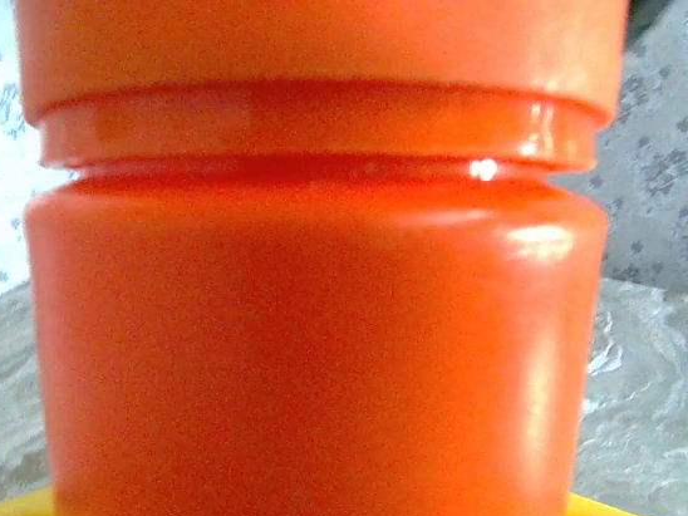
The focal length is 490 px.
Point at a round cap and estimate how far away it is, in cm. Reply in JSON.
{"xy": [87, 49], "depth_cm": 4.4}
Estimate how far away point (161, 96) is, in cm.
4.4
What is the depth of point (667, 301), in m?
0.47
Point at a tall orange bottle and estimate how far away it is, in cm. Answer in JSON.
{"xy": [315, 275], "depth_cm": 4.2}
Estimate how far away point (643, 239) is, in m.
0.53
